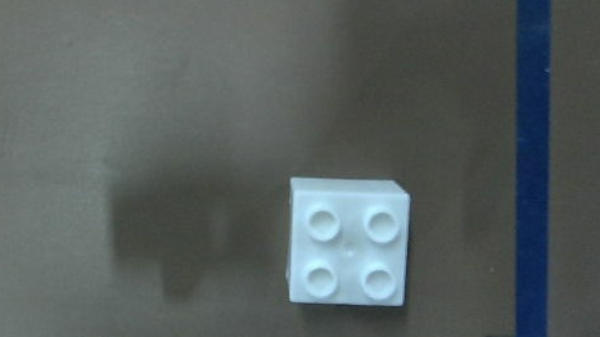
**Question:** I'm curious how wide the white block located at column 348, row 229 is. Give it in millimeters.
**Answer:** roughly 32 mm

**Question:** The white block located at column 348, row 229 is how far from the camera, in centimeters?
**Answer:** roughly 16.8 cm

